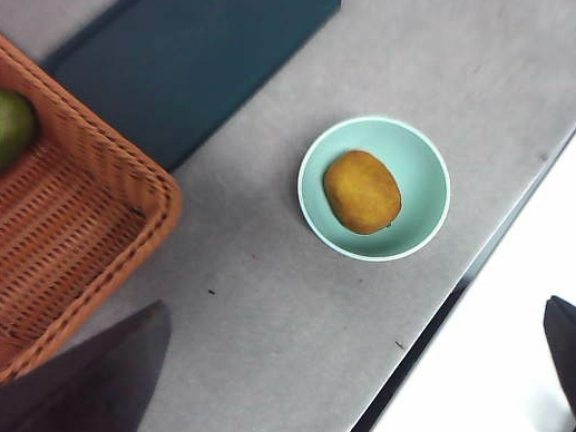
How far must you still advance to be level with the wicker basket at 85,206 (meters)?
Roughly 0.28 meters
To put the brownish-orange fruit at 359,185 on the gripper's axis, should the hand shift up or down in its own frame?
Down
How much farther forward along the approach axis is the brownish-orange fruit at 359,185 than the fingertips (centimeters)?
Roughly 28 centimeters
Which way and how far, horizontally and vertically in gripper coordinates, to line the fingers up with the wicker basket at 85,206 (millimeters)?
Left by 225 millimeters, down by 86 millimeters
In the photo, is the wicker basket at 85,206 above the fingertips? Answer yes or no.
Yes
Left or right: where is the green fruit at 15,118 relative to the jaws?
Left
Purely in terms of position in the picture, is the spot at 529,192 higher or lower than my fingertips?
Higher
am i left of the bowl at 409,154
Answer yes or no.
Yes
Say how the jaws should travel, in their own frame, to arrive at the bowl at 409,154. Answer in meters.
Right by 0.04 meters, down by 0.05 meters, forward by 0.31 meters
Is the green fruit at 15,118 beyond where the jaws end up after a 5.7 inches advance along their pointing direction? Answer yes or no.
Yes
